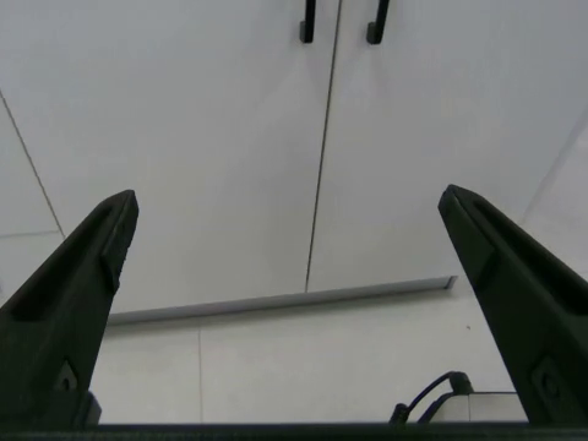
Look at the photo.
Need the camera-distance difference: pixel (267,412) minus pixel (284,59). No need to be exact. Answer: Relative to pixel (284,59), pixel (267,412) is further back by 22 cm.
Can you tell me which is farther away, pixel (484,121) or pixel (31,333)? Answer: Measured from the camera, the farther of pixel (484,121) and pixel (31,333) is pixel (484,121).
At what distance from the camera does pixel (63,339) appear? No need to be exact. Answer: Judging by eye, pixel (63,339) is 8 cm from the camera.
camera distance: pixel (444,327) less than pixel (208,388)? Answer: No.
